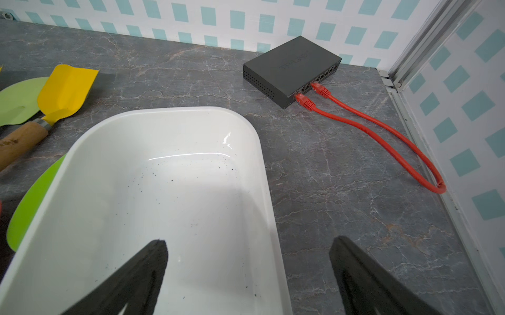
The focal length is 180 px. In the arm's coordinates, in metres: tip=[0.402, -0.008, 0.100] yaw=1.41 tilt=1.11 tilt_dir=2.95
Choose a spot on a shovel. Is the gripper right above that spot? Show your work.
Shovel: pixel (65, 90)
Spot straight below the gripper: (243, 270)
Error right in the picture ≈ -0.272 m
Error up in the picture ≈ 0.208 m
Picture right, in the arm's axes = (cos(yaw), sin(yaw)) = (cos(1.41), sin(1.41)) = (0.160, 0.987)
Picture up, in the arm's axes = (-sin(yaw), cos(yaw)) = (-0.987, 0.160)
Move = error right * picture right + error up * picture up = -0.272 * (0.160, 0.987) + 0.208 * (-0.987, 0.160) = (-0.249, -0.235) m
Goal = tip + move = (0.402, -0.008) + (-0.249, -0.235) = (0.153, -0.243) m
Length of the move = sqrt((-0.249)^2 + (-0.235)^2) = 0.342 m
Lined up (within 0.02 m)? 0.342 >= 0.02, so no
